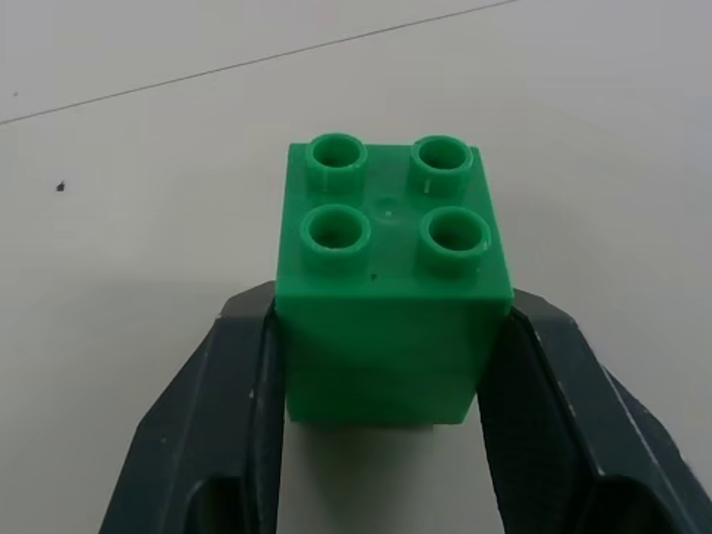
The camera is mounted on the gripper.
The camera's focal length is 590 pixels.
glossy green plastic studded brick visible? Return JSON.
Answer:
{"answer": true}
